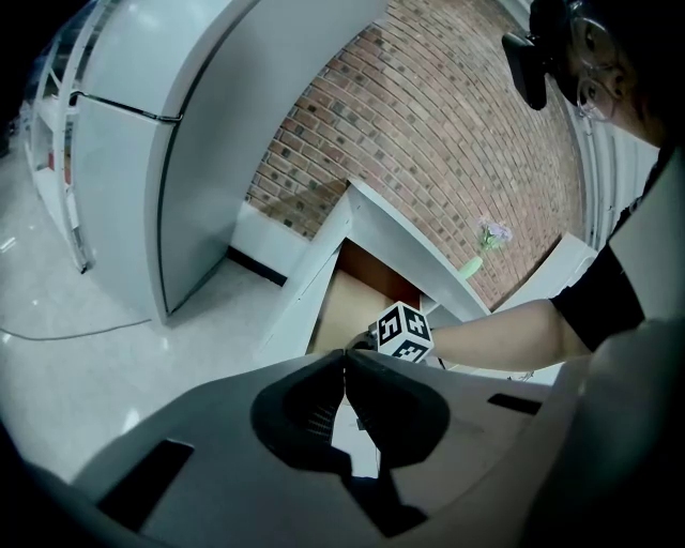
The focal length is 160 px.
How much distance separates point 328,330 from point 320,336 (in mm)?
25

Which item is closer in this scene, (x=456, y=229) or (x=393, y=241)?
(x=393, y=241)

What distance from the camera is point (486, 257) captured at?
3.313 ft

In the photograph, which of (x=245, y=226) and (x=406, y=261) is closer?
(x=406, y=261)

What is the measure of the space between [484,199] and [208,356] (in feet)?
5.508

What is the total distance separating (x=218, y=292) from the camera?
0.713m

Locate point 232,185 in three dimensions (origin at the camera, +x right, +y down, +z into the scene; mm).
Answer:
(-447, -352, 529)

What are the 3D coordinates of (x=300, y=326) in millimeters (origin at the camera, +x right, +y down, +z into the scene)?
(-78, 97, 274)

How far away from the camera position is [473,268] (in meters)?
0.642

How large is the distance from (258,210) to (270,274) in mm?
407

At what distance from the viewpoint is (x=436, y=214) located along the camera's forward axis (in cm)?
83.9

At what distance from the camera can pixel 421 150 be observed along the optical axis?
25.52 inches

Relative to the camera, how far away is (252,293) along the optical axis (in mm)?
842

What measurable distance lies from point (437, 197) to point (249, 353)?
1.247 metres

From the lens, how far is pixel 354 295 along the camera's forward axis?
45.2 cm

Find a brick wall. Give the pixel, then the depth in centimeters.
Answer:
(450, 140), 60.5 centimeters

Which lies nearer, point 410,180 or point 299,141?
point 299,141

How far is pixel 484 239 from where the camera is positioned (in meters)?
0.592

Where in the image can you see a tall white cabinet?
(162, 162)
